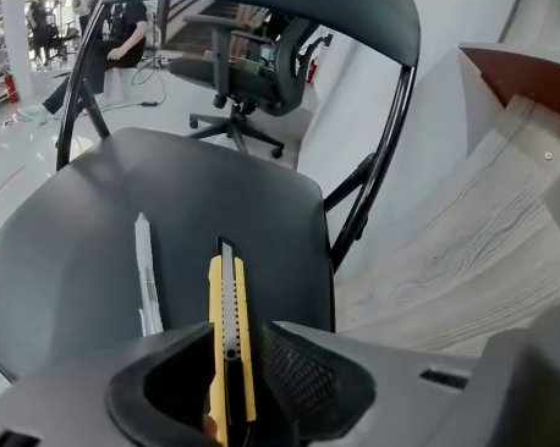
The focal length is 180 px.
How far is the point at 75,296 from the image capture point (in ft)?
0.261

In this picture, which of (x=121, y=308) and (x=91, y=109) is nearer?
(x=121, y=308)

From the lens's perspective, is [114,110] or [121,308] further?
[114,110]

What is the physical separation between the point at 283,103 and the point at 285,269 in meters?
0.809

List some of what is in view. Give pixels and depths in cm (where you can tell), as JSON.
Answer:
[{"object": "silver pen", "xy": [144, 275], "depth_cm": 11.5}, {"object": "yellow utility knife", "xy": [226, 299]}]

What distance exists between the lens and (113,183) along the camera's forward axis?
0.159 metres

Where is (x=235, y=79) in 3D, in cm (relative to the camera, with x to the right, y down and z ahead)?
(-14.9, -56.8, 61.5)

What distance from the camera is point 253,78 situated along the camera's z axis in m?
0.625

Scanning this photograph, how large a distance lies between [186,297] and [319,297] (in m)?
0.129

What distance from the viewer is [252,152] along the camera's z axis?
1.096 m

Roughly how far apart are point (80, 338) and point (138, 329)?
46 millimetres

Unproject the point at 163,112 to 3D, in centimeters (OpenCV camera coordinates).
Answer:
(-82.5, -85.6, 109.5)

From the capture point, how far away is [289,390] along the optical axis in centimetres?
6.9

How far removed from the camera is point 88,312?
80 mm

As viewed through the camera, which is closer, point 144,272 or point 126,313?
point 126,313

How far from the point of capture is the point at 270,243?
0.657 ft

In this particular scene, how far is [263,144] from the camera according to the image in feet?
3.792

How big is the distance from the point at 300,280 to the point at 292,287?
0.043 feet
